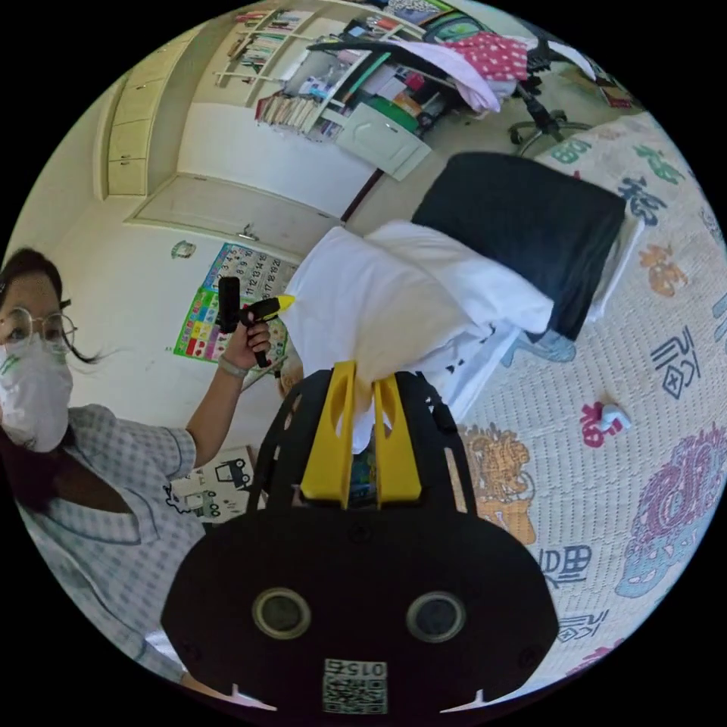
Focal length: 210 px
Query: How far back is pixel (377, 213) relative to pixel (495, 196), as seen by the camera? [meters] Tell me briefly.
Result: Depth-wise, pixel (377, 213) exceeds pixel (495, 196) by 1.30 m.
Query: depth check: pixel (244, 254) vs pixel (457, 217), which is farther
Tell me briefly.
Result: In this photo, of pixel (244, 254) and pixel (457, 217), the more distant one is pixel (244, 254).
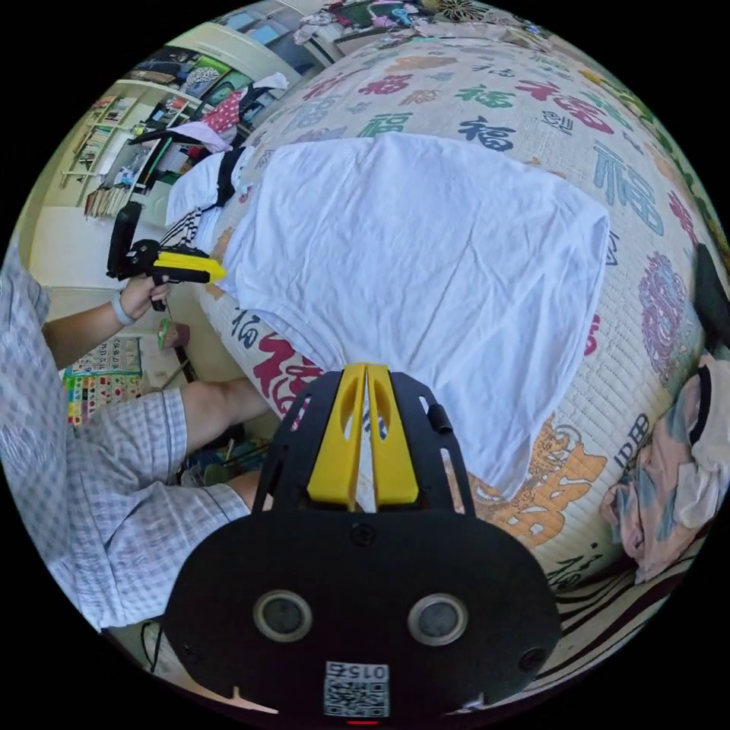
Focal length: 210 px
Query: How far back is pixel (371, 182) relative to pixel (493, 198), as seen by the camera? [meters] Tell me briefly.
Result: Depth-wise, pixel (371, 182) exceeds pixel (493, 198) by 0.05 m.
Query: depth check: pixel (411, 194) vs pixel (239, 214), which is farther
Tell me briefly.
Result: In this photo, of pixel (411, 194) and pixel (239, 214), the more distant one is pixel (239, 214).
